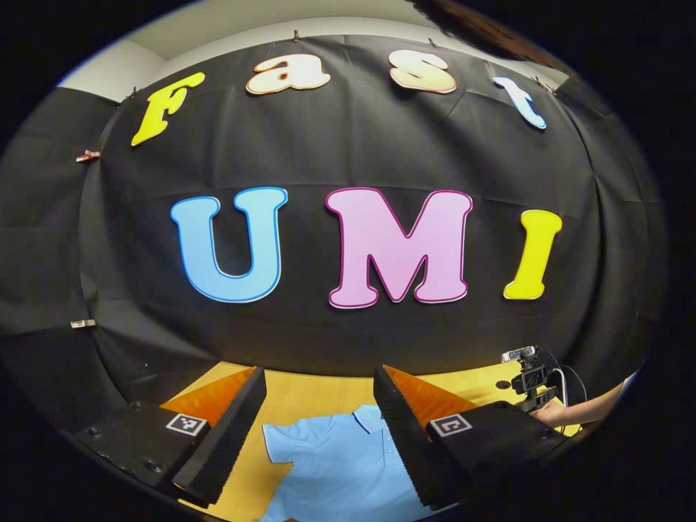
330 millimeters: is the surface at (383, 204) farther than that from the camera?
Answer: Yes
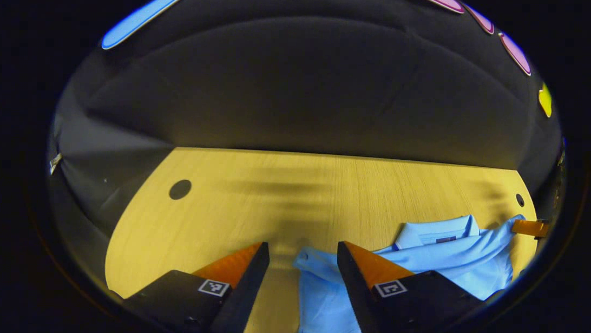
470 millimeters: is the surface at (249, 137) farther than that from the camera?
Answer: No
